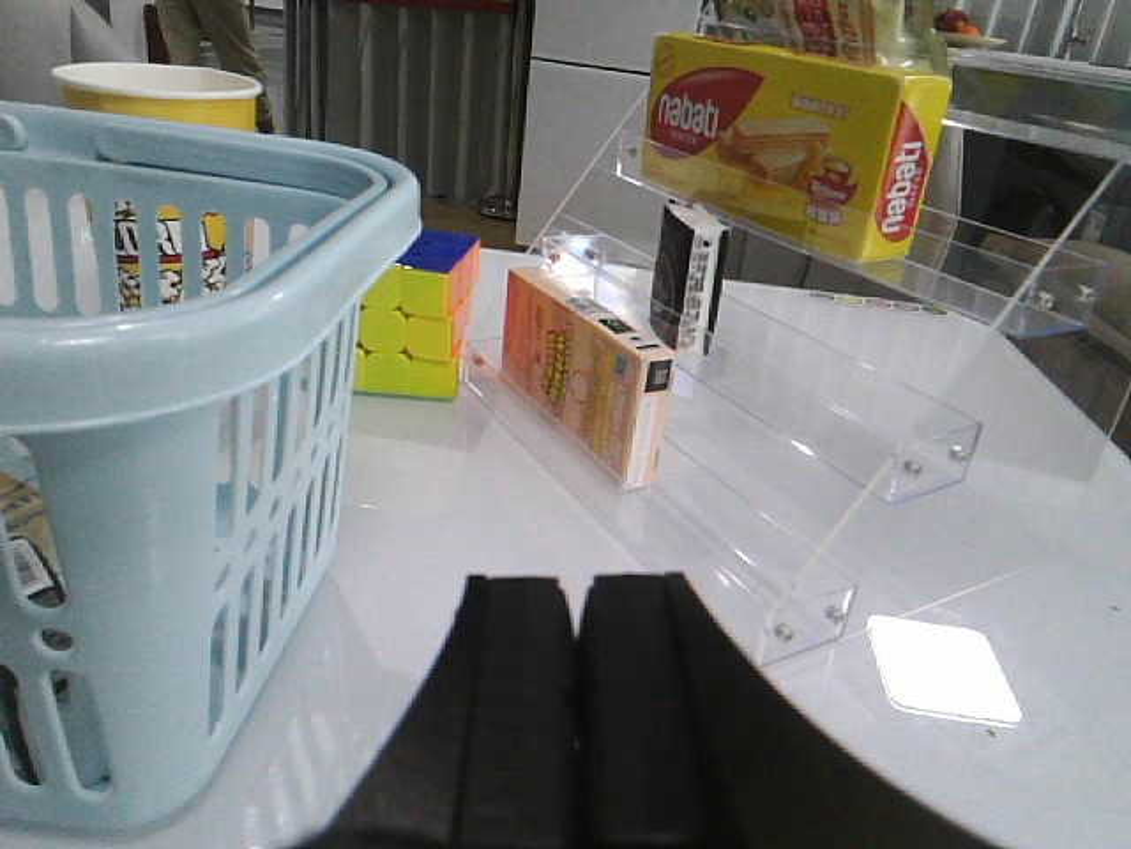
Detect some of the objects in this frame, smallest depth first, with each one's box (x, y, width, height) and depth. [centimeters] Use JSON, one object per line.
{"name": "light blue plastic basket", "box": [0, 103, 419, 727], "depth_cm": 21.2}
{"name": "white square sticker", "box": [868, 616, 153, 109], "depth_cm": 39.4}
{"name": "yellow nabati box", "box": [643, 34, 308, 228], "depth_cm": 44.6}
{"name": "orange cardboard box", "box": [502, 269, 171, 219], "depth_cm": 48.7}
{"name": "yellow cup", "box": [53, 62, 209, 69], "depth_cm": 50.8}
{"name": "colorful puzzle cube", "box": [355, 230, 126, 168], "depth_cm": 54.9}

